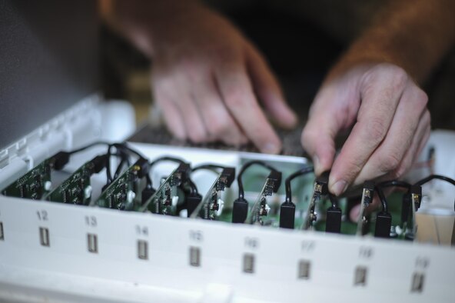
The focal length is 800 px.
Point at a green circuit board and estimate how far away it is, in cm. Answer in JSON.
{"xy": [74, 188], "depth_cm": 53.3}
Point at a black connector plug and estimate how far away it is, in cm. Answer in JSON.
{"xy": [333, 220], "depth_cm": 51.9}
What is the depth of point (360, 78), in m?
0.581
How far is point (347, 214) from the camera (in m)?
0.579
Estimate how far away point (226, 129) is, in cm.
66.7
